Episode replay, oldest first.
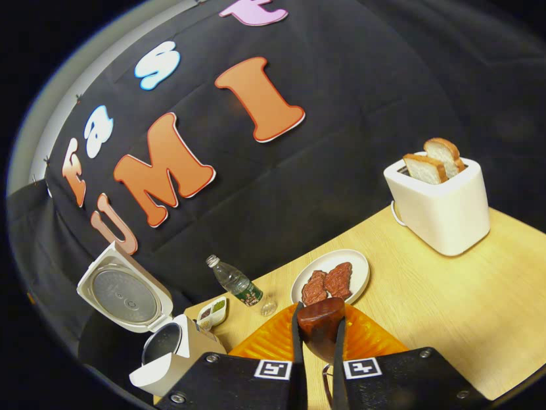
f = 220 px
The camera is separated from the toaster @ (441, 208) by 9.3 inches.
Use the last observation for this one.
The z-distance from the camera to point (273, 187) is 24.7 inches.
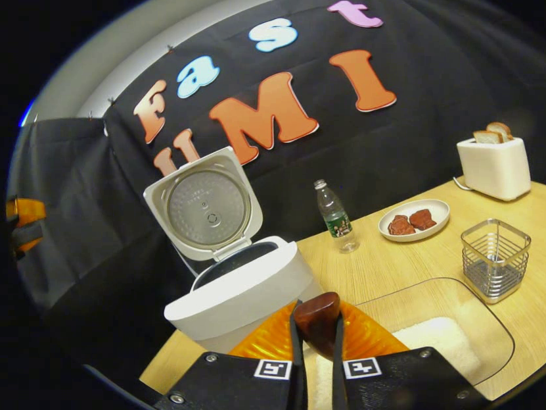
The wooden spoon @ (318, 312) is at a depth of 3.8 inches.
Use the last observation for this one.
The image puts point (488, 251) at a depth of 7.8 inches.
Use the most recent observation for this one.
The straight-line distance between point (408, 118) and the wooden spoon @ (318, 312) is 30.8 inches.
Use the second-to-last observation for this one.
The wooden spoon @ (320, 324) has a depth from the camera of 3.5 inches.
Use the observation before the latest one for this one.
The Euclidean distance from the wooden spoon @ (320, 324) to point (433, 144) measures 13.4 inches.
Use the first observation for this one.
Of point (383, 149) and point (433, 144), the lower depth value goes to point (433, 144).
